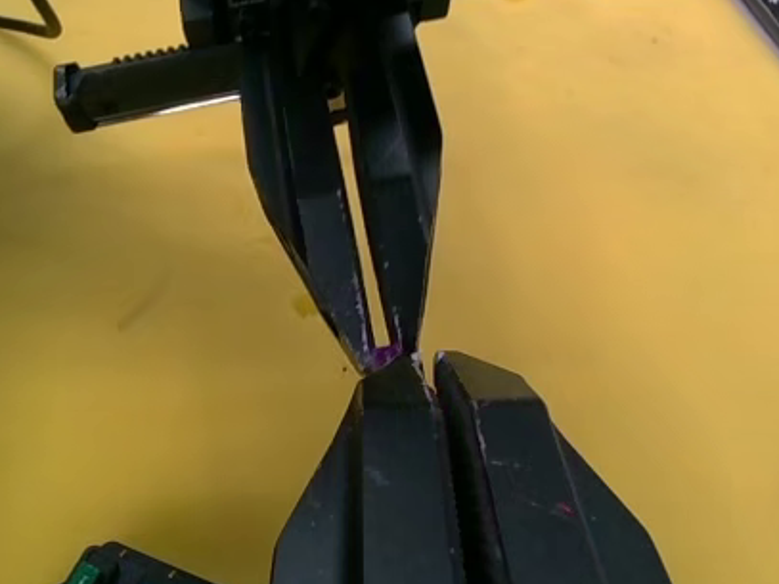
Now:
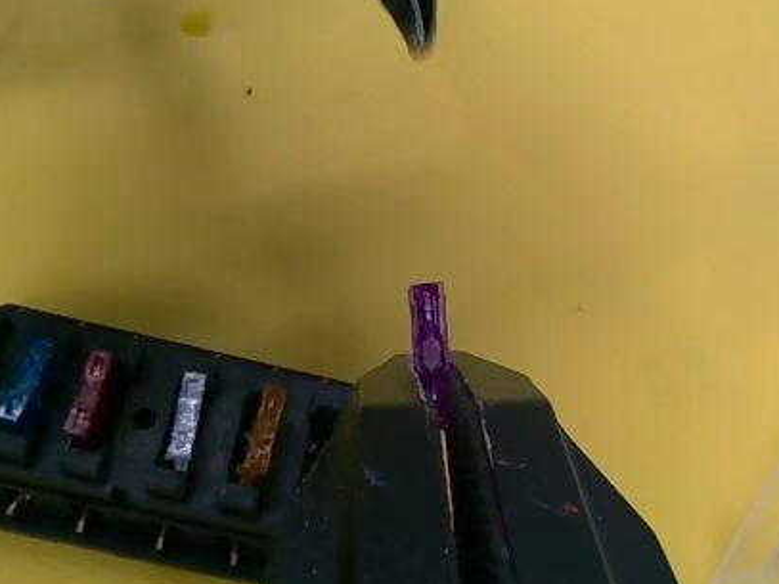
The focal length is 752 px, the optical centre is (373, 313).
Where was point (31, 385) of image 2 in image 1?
out of view
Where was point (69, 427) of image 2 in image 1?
out of view
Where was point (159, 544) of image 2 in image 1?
out of view
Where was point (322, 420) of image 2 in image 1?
out of view
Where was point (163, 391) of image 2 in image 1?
out of view
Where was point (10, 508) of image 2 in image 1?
out of view
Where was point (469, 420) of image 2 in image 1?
on the gripper
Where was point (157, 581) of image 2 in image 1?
out of view
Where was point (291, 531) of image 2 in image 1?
on the gripper
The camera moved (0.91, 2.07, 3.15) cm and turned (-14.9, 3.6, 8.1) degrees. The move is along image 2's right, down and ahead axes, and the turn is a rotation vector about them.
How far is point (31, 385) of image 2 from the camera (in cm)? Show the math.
Same point in image 1: out of view, so can't triangulate
Estimated depth ≈ 14.3 cm
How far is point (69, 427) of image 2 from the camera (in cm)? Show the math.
Same point in image 1: out of view, so can't triangulate
Estimated depth ≈ 14.0 cm
